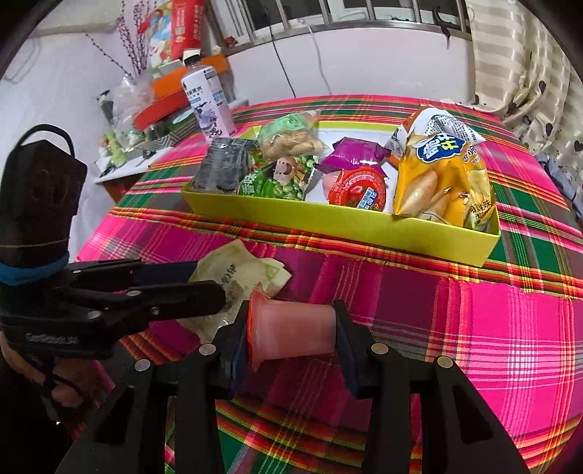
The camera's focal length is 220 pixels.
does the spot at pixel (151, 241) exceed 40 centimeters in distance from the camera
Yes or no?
No.
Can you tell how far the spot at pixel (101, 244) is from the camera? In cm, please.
Looks like 26.7 centimeters.
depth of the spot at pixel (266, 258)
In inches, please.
Somewhere near 6.1 inches.
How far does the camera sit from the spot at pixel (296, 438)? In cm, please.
I'd say 8.6 centimeters.
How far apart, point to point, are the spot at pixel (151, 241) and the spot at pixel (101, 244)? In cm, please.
Estimated: 14.9 centimeters.
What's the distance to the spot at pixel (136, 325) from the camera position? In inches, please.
It's 3.2 inches away.
